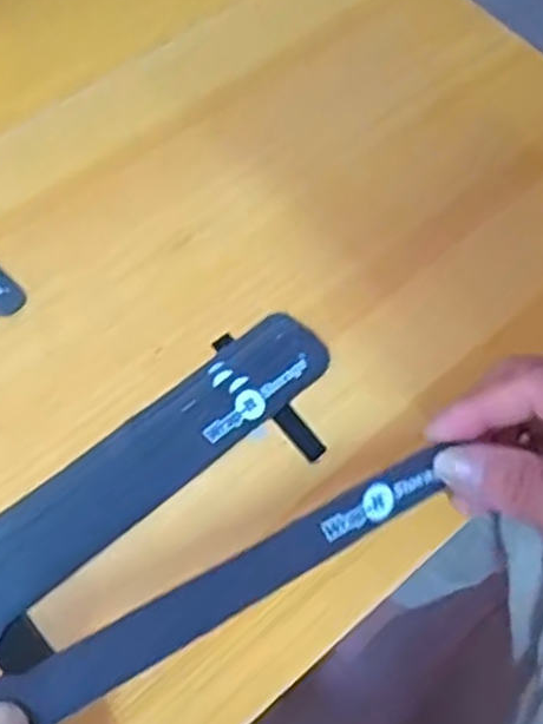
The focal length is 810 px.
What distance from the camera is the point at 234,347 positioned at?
1.225ft

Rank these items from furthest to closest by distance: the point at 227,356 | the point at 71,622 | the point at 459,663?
1. the point at 459,663
2. the point at 227,356
3. the point at 71,622

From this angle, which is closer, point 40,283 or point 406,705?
point 40,283

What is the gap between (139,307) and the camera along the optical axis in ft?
1.24

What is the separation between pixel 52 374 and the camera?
0.37m

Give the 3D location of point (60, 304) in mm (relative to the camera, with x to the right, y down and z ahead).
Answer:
(-99, -27, 379)

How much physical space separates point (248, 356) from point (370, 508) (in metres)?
0.10

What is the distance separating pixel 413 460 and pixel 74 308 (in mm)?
173

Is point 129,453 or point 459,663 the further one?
point 459,663

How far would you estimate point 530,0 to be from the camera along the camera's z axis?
1.22 m

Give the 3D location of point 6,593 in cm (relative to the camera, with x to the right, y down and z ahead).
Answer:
(-10.5, 9.2, 32.5)

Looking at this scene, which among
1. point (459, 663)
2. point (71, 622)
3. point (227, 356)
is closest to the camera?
point (71, 622)

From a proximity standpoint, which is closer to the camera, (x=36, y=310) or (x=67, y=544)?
(x=67, y=544)

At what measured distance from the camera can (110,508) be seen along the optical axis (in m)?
0.34

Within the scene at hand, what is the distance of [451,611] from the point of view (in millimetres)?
791

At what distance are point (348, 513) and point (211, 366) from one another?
10.3 centimetres

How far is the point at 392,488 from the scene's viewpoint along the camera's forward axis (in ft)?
1.01

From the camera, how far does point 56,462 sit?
350 millimetres

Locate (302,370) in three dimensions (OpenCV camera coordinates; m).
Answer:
(0.014, 0.004, 0.370)

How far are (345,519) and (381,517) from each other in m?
0.01

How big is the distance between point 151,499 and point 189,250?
12.3 cm

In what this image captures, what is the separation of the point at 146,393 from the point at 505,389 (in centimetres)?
15.6

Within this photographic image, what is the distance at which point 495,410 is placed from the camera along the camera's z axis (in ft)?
0.98
